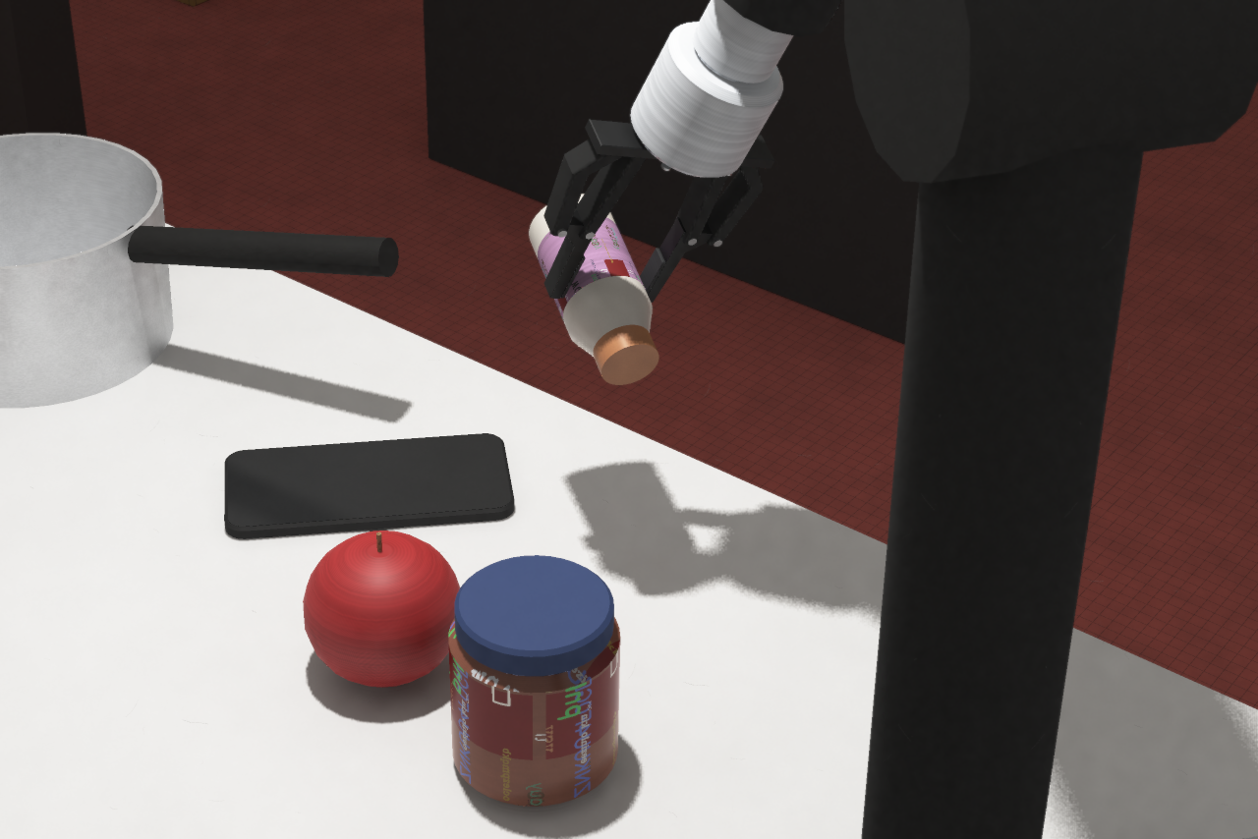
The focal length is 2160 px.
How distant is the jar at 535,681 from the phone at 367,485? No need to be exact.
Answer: roughly 27 cm
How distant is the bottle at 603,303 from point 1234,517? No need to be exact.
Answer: roughly 149 cm
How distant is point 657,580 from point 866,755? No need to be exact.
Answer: roughly 16 cm
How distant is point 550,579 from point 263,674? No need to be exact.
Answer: roughly 18 cm
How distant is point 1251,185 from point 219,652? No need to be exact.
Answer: roughly 226 cm
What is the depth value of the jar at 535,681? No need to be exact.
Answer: roughly 96 cm
